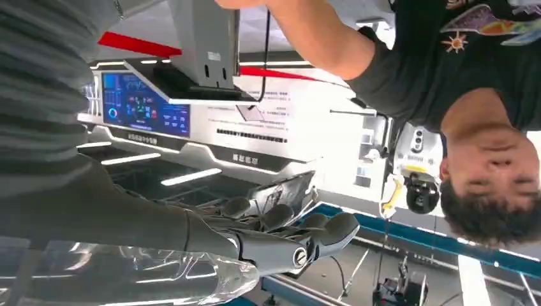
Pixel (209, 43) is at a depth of 3.5 ft.
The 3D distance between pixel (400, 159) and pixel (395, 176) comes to 0.4 ft.
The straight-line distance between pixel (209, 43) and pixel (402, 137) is 4.0 ft.
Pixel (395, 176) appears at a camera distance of 5.5 ft.
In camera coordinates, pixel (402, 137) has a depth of 5.4 ft.
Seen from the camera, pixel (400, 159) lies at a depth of 5.4 ft.
